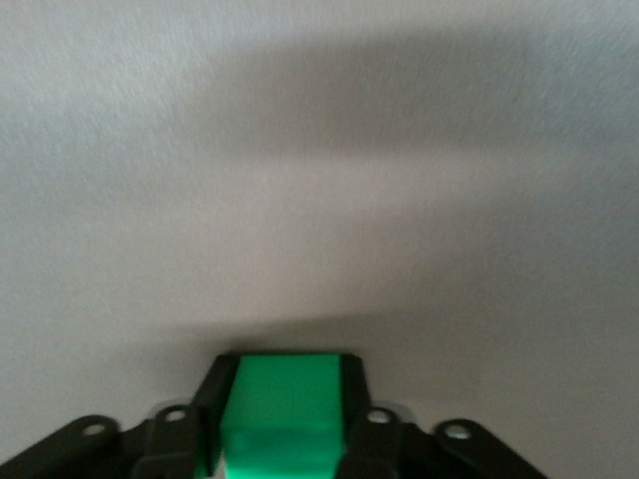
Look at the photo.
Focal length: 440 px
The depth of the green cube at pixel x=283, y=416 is 5 inches.
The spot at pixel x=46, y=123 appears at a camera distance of 5 inches.
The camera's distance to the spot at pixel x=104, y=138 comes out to 5 inches.
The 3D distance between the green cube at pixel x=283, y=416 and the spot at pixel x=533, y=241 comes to 4 inches.
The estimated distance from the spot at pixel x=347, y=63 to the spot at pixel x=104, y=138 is 3 inches.
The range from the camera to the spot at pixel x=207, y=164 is 5 inches.
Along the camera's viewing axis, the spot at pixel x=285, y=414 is 5 inches out.
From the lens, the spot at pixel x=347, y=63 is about 5 inches away.
